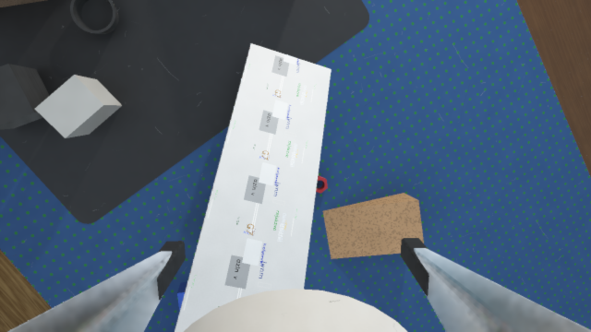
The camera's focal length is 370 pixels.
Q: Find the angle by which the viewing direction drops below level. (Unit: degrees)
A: 77°
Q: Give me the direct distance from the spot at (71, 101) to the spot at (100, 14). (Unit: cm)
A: 9.3cm
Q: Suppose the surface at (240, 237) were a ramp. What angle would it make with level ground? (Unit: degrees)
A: 33°
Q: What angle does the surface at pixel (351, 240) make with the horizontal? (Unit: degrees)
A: 20°
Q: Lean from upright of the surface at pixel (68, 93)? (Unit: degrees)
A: 90°
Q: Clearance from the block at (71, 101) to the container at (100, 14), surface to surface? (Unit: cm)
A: 3.9cm
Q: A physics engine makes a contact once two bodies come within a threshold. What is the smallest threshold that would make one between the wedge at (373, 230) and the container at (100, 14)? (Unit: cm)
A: 27.1cm
